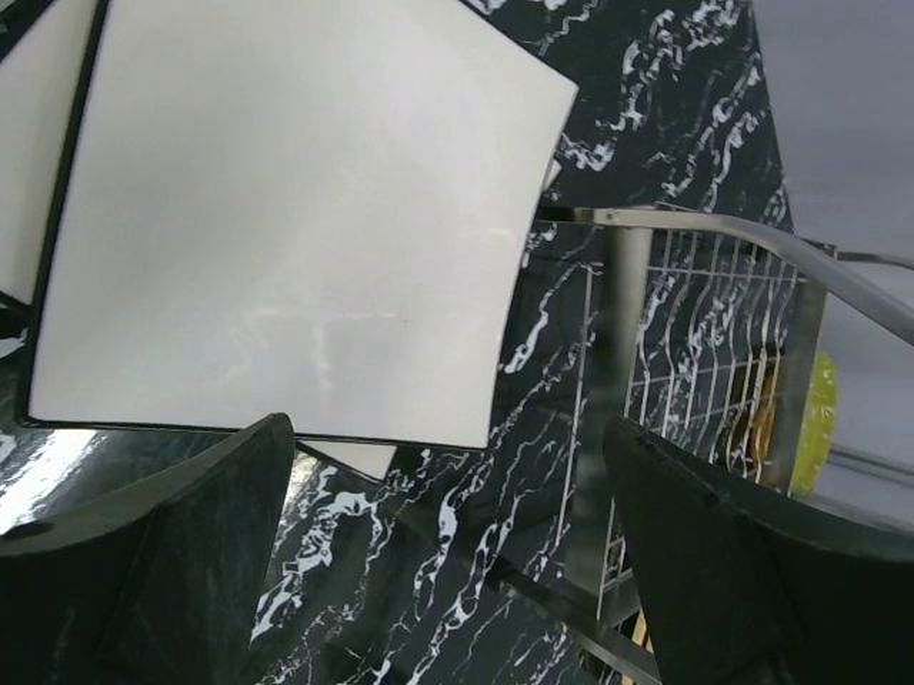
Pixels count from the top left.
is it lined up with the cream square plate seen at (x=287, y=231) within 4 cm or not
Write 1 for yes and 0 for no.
0
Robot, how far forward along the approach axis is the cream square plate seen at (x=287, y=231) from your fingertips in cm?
Estimated 11.3 cm.
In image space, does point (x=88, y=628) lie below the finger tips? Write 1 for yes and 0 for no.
1.
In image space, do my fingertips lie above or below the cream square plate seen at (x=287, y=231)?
The fingertips appear below the cream square plate seen at (x=287, y=231) in the image.
